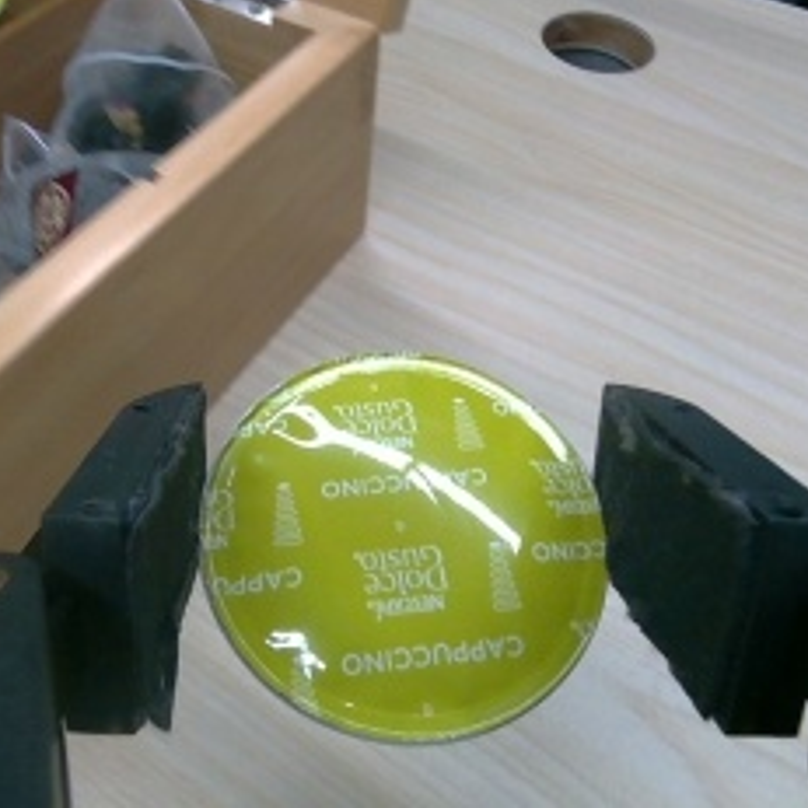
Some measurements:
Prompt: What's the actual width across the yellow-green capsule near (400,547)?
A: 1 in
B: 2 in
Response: B

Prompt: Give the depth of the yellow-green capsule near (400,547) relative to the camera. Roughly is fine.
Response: 3 in.

